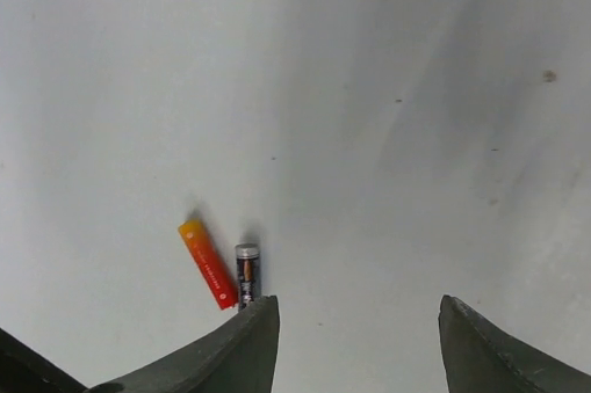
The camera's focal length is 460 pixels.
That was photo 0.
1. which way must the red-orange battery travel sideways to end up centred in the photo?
Right
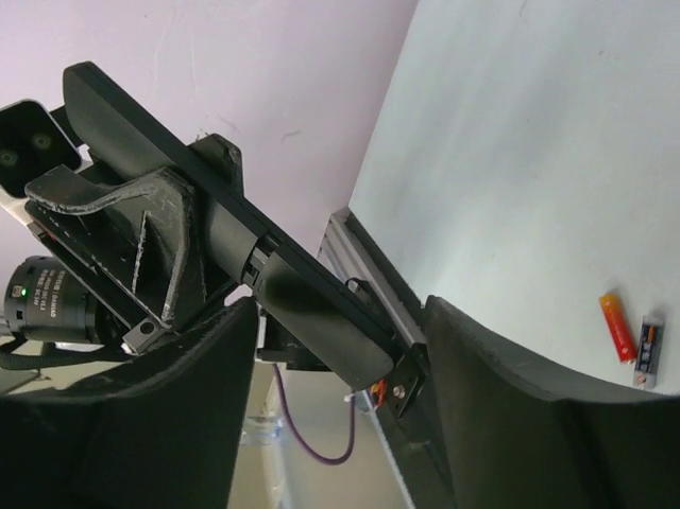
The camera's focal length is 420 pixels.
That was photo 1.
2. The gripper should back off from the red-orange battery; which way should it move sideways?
Left
